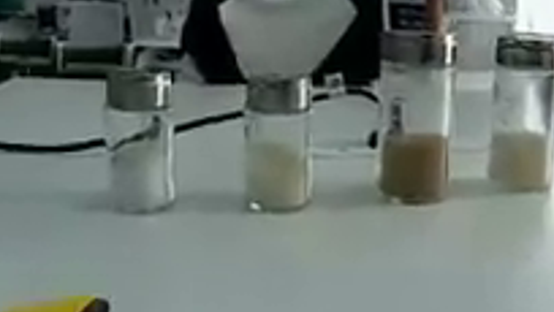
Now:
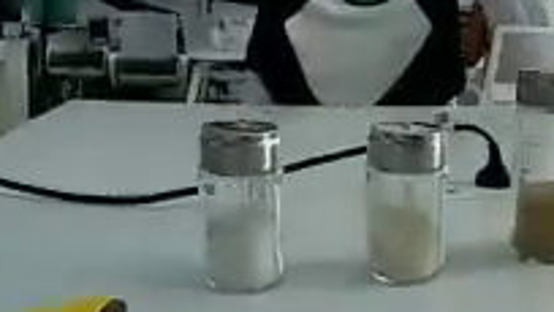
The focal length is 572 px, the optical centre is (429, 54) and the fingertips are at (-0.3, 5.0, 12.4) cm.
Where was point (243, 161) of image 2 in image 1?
[140, 98]
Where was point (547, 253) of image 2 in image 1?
[409, 194]
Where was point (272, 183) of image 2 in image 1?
[164, 118]
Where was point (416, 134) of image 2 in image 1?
[287, 80]
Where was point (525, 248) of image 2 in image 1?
[389, 189]
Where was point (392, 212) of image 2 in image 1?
[268, 149]
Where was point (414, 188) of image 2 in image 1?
[286, 128]
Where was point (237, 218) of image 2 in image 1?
[134, 149]
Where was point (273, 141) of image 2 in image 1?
[166, 82]
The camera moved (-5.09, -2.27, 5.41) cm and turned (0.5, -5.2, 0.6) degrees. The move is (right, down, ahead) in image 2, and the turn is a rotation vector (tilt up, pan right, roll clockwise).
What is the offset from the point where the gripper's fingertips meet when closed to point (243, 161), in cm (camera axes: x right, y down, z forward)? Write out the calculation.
In image 1: (140, 98)
Lens distortion: large, but it has little effect on this depth
With the camera's turn undone = (140, 98) rotated by (-0.5, 5.2, -0.6) degrees = (203, 104)
Parallax in y = 104 - 161 = -57 px
Pixels from centre = 104 - 54 = 50 px
Depth = (focal length · move down - pixels from centre · move ahead) / parallax = (572 · (-2.27) - 50 · 5.41) / (-57) = (-1298.44 - 270.5) / (-57) = -1568.94 / (-57) = 27.5 cm
Right of the camera ≈ -9.4 cm
Down from the camera ≈ 5.4 cm
From the fingertips = (right, down, depth) - fingertips = (-9.4, 5.4, 27.5) - (-0.3, 5.0, 12.4) = (-9.1, 0.4, 15.1) cm
Would the fingertips close on that exact spot? no
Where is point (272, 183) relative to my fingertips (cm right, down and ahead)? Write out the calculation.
In image 1: (164, 118)
Lens distortion: large, but it has little effect on this depth
With the camera's turn undone = (164, 118) rotated by (-0.5, 5.2, -0.6) degrees = (225, 123)
Parallax in y = 123 - 183 = -60 px
Pixels from centre = 123 - 54 = 69 px
Depth = (focal length · move down - pixels from centre · move ahead) / parallax = (572 · (-2.27) - 69 · 5.41) / (-60) = (-1298.44 - 373.29) / (-60) = -1671.73 / (-60) = 27.9 cm
Right of the camera ≈ -8.0 cm
Down from the camera ≈ 6.6 cm
From the fingertips = (right, down, depth) - fingertips = (-8.0, 6.6, 27.9) - (-0.3, 5.0, 12.4) = (-7.7, 1.6, 15.5) cm
Would the fingertips close on that exact spot? no
